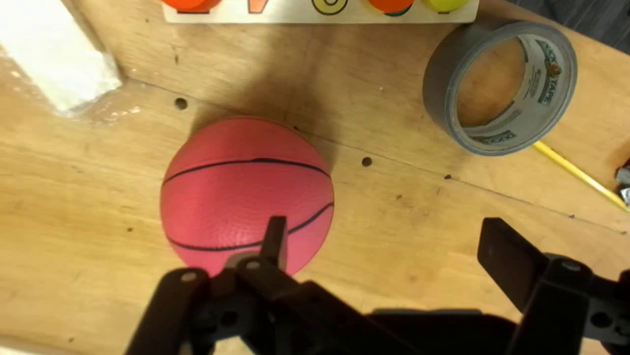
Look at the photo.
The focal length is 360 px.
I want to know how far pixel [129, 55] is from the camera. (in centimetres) The z-distance from the camera to pixel [129, 55] is 26 cm.
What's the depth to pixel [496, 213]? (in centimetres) Pixel [496, 213] appears at a camera distance of 35 cm.
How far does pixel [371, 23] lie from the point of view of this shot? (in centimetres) By my estimate, pixel [371, 23] is 25 cm from the camera.
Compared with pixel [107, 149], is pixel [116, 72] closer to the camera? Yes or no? yes
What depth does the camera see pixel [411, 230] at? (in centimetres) From where the picture was taken, pixel [411, 230] is about 36 cm away.
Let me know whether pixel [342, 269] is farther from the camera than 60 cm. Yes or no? no
